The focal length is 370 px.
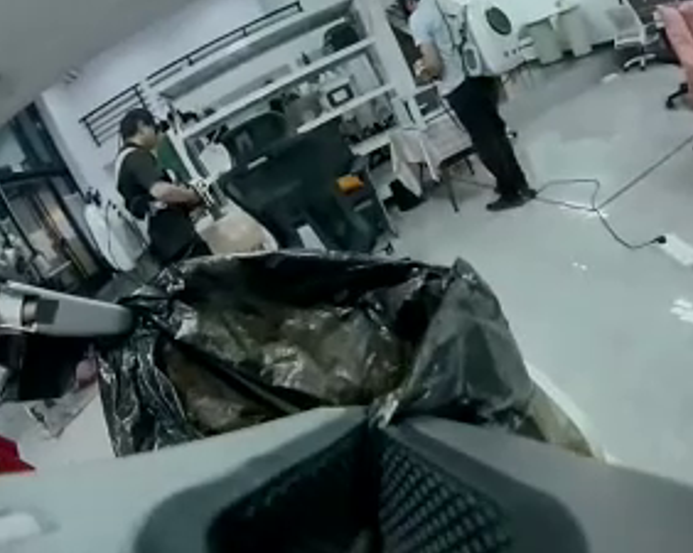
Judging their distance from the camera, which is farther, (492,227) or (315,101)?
(315,101)

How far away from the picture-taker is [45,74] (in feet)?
9.118

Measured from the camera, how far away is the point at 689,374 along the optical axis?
833 millimetres

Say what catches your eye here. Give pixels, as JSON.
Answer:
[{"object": "bag", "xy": [288, 328]}]

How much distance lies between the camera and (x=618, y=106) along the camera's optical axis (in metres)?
2.846

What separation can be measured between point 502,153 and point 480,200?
500 mm

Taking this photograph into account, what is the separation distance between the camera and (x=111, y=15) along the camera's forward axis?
8.847ft

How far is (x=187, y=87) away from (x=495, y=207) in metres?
2.761

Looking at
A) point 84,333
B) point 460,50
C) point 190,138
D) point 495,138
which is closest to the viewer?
point 84,333

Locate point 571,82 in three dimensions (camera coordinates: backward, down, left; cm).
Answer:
(-396.8, -249.3, -294.3)

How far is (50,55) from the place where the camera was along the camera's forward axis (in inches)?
106.54

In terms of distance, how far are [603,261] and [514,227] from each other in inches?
27.01

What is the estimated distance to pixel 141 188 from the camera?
5.731 ft

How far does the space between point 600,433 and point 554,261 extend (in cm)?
93.1

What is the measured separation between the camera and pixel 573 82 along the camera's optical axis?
3.969 meters

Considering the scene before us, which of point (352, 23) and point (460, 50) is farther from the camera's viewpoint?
point (352, 23)

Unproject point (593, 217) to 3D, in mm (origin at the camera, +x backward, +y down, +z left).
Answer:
(-1709, -288, -1300)

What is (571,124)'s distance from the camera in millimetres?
3041
